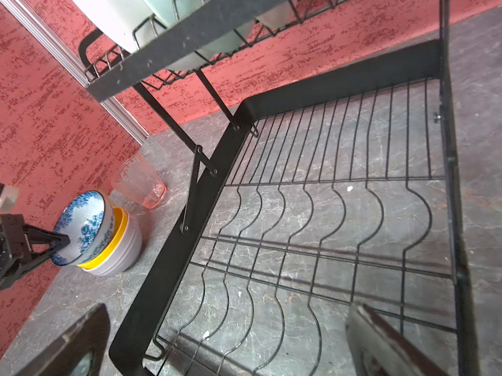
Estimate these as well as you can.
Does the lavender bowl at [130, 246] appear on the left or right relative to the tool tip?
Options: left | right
left
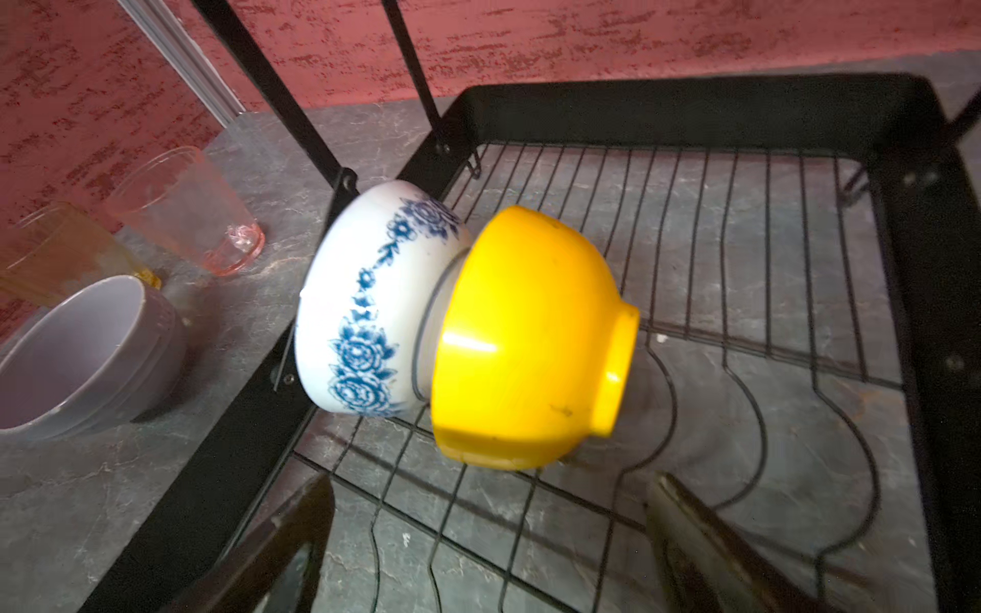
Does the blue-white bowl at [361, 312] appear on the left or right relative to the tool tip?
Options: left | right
left
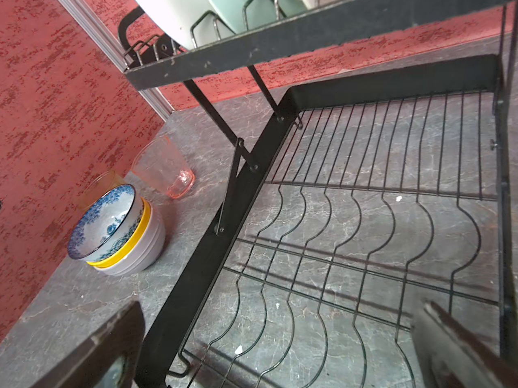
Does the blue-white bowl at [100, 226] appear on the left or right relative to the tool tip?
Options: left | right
left
